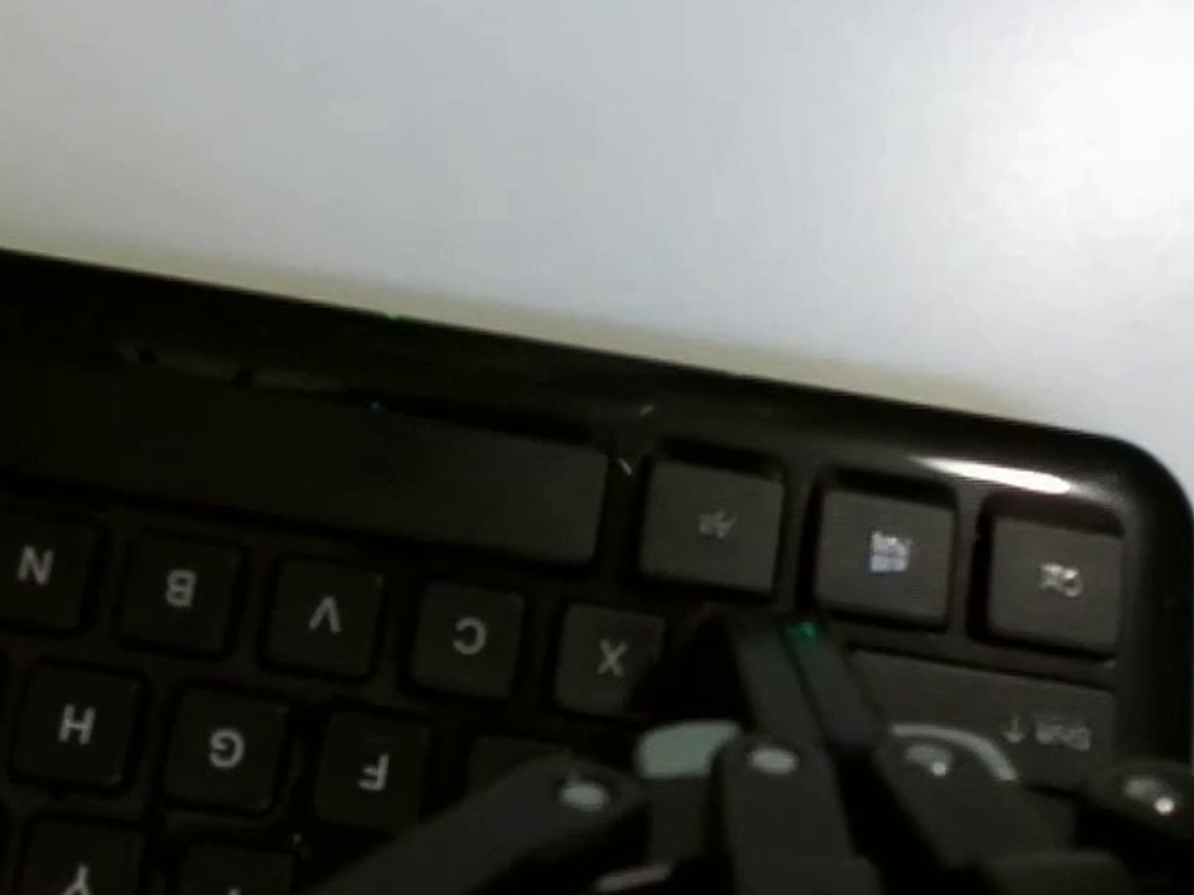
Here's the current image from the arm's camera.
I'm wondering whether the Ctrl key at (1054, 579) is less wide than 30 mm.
yes

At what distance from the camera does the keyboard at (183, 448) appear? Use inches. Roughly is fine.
7 in from the camera.

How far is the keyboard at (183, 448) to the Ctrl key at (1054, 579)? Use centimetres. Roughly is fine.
12 cm or so.

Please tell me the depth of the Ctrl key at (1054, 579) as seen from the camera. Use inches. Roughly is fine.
Around 7 in.

